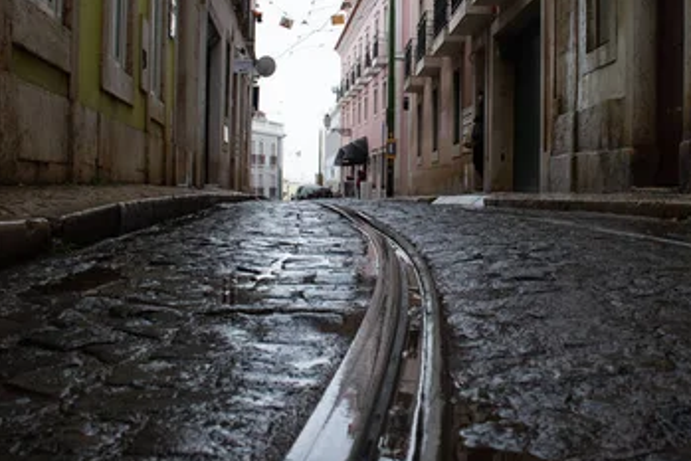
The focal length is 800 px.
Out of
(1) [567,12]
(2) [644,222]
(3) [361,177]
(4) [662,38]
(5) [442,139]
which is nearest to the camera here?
(2) [644,222]

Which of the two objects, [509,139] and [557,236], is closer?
[557,236]

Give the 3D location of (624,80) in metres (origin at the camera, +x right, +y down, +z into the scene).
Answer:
(3.41, -1.83, 9.39)

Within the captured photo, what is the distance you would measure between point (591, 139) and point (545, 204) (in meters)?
2.27

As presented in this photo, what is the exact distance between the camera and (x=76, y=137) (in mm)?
6174

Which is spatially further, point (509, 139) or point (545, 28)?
point (509, 139)

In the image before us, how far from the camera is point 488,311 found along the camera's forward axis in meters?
2.33

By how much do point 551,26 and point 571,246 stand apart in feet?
29.1

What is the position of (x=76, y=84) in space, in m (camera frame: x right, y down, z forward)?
(-2.04, -1.12, 6.14)

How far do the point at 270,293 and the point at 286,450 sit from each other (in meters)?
1.51

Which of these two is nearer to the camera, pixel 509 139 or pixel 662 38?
pixel 662 38

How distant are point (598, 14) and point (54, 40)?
768 cm

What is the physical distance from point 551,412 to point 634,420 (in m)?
0.14

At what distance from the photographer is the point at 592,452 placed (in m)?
1.20

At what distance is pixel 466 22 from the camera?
16657 millimetres

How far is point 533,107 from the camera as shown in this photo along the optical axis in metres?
14.5

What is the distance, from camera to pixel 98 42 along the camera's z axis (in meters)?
6.98

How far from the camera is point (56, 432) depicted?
4.37 ft

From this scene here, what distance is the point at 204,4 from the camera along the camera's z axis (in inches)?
592

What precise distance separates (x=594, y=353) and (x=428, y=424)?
0.66 metres

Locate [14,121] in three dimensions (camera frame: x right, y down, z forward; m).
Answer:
(-1.93, -0.65, 4.79)

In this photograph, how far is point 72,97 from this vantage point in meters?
6.05

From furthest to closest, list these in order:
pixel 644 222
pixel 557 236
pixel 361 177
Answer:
1. pixel 361 177
2. pixel 644 222
3. pixel 557 236
